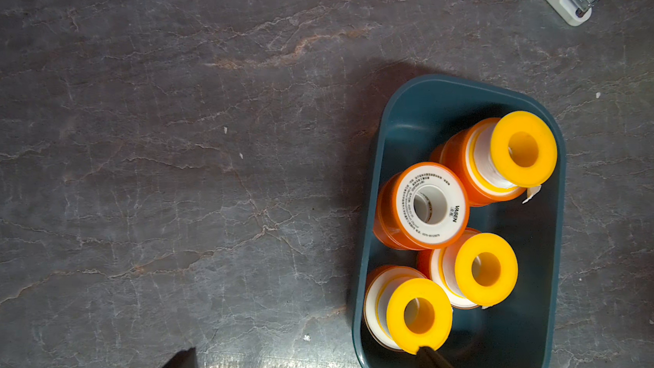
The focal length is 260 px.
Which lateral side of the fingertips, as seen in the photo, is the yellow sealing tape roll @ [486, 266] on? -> Right.
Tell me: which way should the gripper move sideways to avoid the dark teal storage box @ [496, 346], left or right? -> Left.
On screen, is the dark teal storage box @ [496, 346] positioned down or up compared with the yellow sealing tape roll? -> Down.
